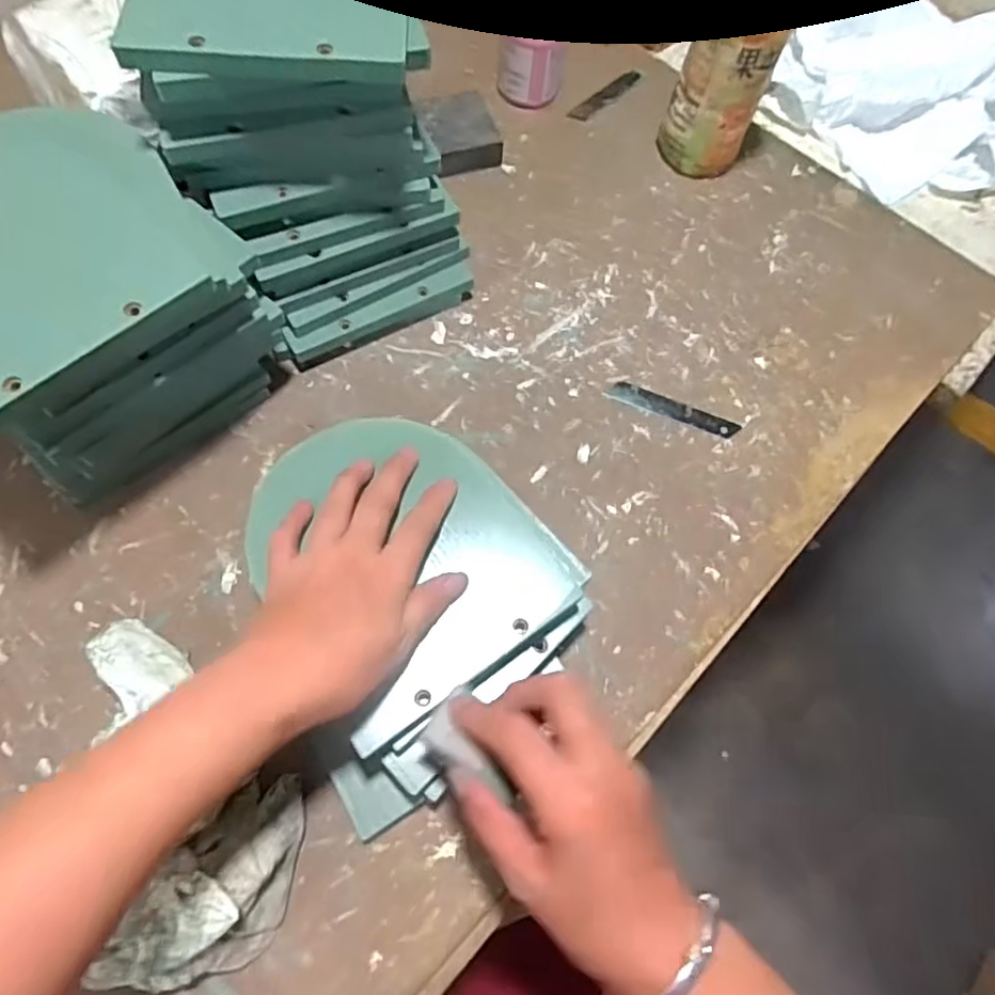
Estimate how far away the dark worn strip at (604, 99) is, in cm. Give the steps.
Edge pixels: (572, 119), (640, 73)
Real span ~ 7.8 cm
Apparent span = sqrt((640 - 572)**2 + (119 - 73)**2) = 82 px
Focal length ~ 670 px
Depth = focal length * real span / apparent span = 670 * 7.8 / 82 = 63.7 cm
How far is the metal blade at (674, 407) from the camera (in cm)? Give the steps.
Edge pixels: (609, 386), (737, 434)
Real span ~ 10.3 cm
Apparent span = sqrt((737 - 609)**2 + (434 - 386)**2) = 137 px
Depth = focal length * real span / apparent span = 670 * 10.3 / 137 = 50.4 cm
